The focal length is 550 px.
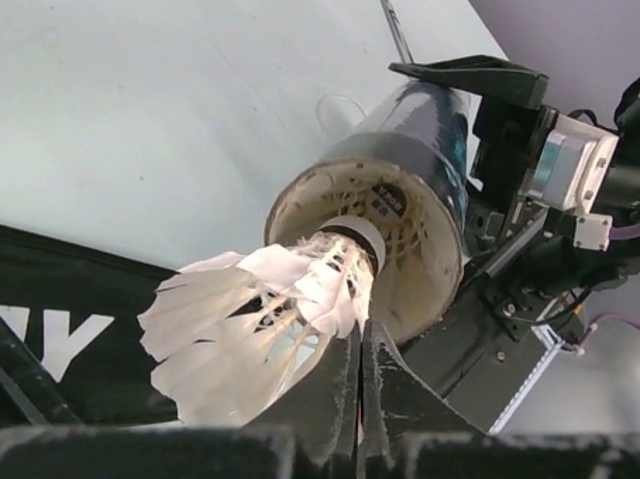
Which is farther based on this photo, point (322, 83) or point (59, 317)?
point (322, 83)

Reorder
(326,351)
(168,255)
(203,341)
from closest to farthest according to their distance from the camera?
(326,351) < (203,341) < (168,255)

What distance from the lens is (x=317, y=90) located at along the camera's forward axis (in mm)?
597

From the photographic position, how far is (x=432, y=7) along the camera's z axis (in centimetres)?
75.4

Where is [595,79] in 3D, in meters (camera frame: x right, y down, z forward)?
(0.410, -0.239, 0.793)

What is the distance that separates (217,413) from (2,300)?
1.004 feet

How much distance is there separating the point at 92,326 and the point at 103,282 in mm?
33

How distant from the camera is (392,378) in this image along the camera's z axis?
0.319 ft

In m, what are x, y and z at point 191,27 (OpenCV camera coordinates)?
(-0.123, -0.203, 0.548)

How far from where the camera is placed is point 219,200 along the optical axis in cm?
49.4

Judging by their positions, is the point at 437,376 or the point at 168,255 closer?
the point at 168,255

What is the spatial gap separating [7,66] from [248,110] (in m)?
0.20

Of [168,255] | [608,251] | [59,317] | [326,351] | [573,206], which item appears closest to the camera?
[326,351]

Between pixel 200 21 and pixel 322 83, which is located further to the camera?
pixel 322 83

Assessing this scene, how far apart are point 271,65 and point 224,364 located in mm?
487

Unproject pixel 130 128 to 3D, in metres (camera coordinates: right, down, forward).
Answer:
(-0.158, -0.092, 0.479)

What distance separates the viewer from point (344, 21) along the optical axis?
2.159 feet

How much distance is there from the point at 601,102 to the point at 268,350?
2.712 ft

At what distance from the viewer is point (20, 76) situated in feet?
1.48

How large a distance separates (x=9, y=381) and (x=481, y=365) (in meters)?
0.42

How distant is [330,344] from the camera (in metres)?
0.12

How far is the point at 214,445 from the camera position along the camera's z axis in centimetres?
3.4

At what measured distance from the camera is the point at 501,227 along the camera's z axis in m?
0.38
